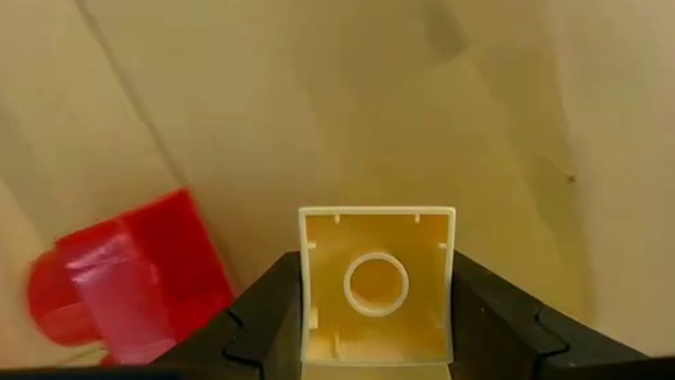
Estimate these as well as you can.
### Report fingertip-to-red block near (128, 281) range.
2.4in

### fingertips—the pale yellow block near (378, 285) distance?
0.4in

